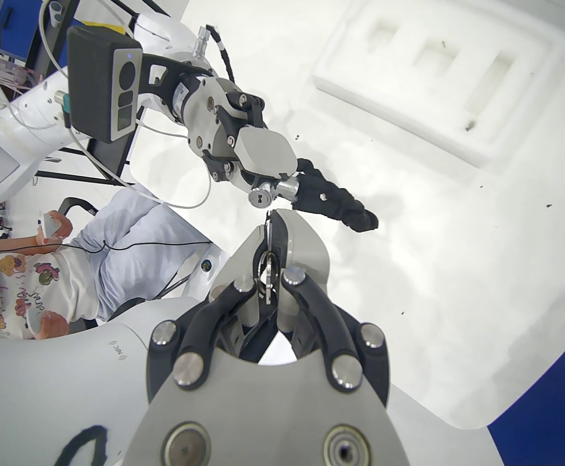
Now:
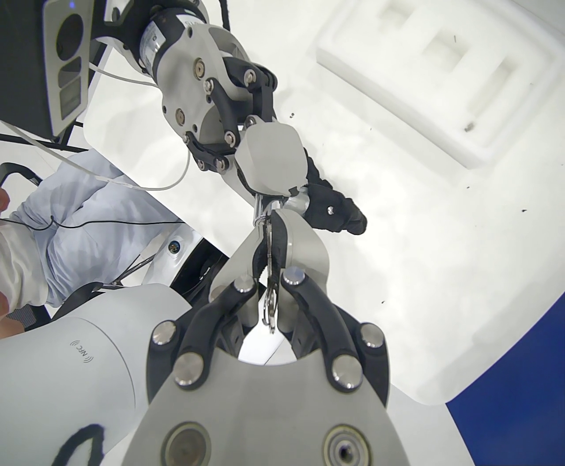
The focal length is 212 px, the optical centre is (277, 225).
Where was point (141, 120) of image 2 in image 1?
[174, 155]
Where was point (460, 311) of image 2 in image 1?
[490, 321]
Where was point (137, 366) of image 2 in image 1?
hidden
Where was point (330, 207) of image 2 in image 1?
moved
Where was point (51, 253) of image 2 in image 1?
[103, 273]
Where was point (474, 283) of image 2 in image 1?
[503, 289]
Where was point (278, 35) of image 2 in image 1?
[281, 71]
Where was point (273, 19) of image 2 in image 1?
[276, 58]
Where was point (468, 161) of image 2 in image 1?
[474, 159]
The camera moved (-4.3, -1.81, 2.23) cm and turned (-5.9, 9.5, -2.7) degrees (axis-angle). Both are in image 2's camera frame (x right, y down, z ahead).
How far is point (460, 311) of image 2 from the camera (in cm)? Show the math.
Same point in image 1: (490, 321)
Lens distortion: too large to triangulate
Estimated depth ≈ 33.3 cm
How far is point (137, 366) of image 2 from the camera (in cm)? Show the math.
Same point in image 1: hidden, so can't triangulate
Estimated depth ≈ 30.4 cm
